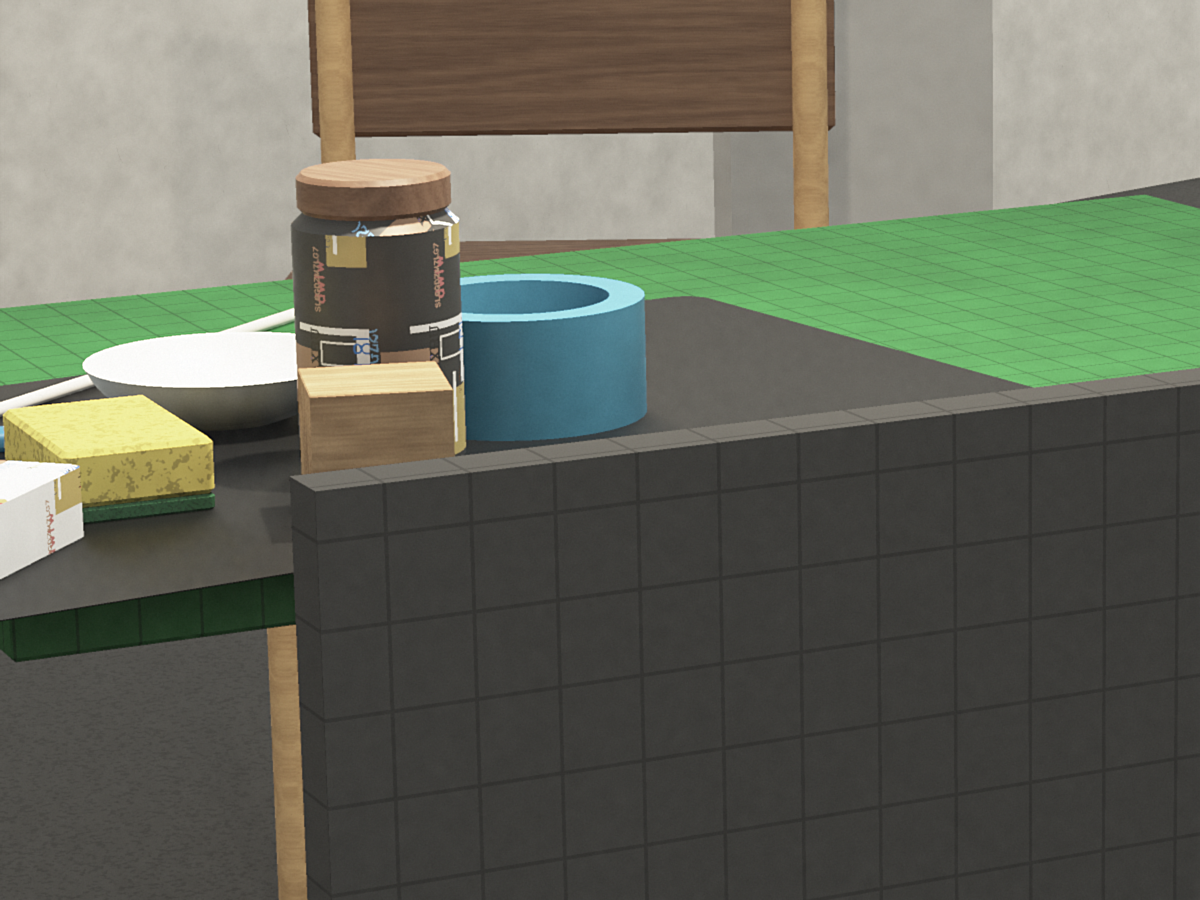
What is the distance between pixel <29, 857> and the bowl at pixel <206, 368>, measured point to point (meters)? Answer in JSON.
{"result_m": 1.60}

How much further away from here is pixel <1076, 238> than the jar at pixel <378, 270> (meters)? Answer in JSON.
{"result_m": 0.52}

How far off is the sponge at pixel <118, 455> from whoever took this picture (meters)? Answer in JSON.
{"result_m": 1.47}

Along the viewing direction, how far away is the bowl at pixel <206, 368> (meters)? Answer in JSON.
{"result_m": 1.69}

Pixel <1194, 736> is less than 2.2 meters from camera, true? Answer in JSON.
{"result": true}

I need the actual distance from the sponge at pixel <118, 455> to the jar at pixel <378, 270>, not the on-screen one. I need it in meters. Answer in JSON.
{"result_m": 0.12}

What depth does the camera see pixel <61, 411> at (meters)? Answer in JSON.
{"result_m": 1.54}

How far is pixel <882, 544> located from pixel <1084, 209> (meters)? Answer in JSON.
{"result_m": 1.01}

